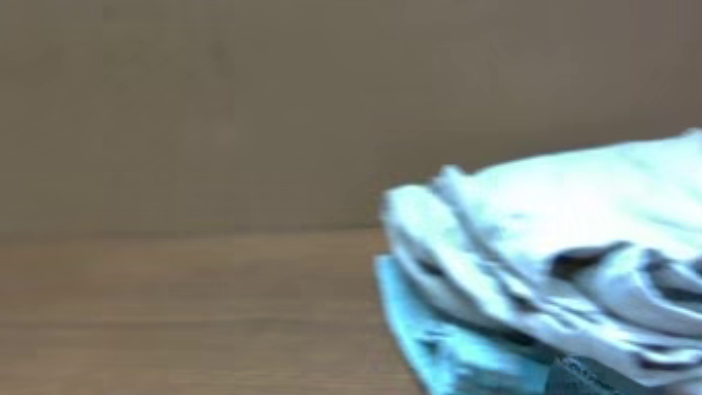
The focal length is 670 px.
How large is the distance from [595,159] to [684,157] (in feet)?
0.18

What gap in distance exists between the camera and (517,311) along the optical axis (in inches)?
15.16

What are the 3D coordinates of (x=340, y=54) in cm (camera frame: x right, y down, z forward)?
(-1.0, -12.6, 58.7)

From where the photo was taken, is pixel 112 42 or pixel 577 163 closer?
pixel 577 163

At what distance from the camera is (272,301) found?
54.3 centimetres

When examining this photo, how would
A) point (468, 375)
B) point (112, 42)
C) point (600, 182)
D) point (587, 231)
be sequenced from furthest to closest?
point (112, 42), point (600, 182), point (587, 231), point (468, 375)

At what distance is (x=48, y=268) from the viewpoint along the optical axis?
612mm

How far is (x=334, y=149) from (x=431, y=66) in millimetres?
114

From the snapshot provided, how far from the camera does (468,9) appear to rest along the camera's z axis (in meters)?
0.57

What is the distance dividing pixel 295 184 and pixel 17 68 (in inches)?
11.39

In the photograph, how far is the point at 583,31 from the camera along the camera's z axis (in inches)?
22.98

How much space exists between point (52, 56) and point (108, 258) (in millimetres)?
201

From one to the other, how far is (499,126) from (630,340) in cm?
28.6

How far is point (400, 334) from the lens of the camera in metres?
0.48

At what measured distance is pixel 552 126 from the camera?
2.037 feet

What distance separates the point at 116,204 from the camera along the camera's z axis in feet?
2.14

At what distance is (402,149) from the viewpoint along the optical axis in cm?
62.8

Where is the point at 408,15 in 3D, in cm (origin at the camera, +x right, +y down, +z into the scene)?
(4.7, -15.5, 57.2)

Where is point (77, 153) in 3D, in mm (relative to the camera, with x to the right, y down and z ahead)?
(-271, -43, 628)

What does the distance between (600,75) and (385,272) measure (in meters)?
0.25

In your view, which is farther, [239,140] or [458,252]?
[239,140]

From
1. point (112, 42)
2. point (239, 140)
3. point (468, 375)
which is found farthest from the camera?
point (239, 140)
